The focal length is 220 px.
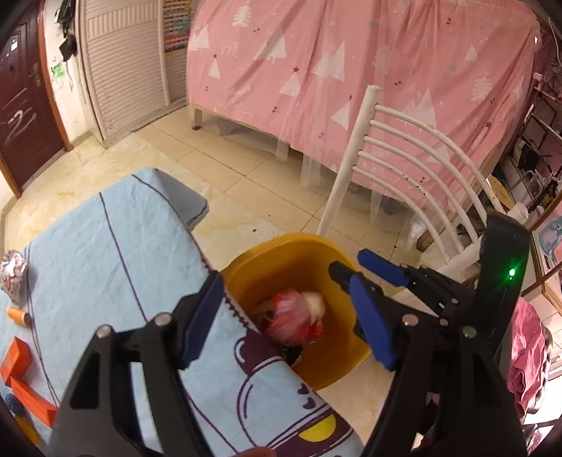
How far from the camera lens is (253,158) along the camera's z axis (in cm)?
147.8

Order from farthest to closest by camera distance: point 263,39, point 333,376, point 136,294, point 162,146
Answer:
1. point 162,146
2. point 263,39
3. point 333,376
4. point 136,294

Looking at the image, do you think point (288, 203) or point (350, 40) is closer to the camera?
point (350, 40)

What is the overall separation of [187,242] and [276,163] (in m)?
1.348

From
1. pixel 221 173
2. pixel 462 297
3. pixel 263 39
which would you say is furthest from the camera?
pixel 221 173

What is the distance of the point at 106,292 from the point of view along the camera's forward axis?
159 mm

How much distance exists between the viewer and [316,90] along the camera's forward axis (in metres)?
0.977

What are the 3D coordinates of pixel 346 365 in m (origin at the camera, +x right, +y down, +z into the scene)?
(0.089, 0.190, 0.253)

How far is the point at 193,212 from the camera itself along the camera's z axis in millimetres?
420

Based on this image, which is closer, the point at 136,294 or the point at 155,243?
the point at 136,294

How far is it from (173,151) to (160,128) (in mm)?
465

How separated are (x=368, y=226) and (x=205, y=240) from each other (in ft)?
3.000

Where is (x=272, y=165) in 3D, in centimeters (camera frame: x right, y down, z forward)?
(-5.6, -42.6, 145.6)

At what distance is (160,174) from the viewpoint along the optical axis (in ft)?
0.901

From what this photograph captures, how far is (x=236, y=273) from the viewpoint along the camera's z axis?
0.315 metres

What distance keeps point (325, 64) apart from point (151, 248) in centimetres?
114.7

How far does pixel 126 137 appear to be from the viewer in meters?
1.551

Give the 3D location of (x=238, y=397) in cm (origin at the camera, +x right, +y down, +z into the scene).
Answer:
(-3.2, 12.6, 12.8)

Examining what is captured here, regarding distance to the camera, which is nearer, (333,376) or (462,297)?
(462,297)

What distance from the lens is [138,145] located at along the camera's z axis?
1.484m

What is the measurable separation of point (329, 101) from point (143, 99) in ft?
5.600

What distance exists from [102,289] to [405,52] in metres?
1.285

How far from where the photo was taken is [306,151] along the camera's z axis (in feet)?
3.849
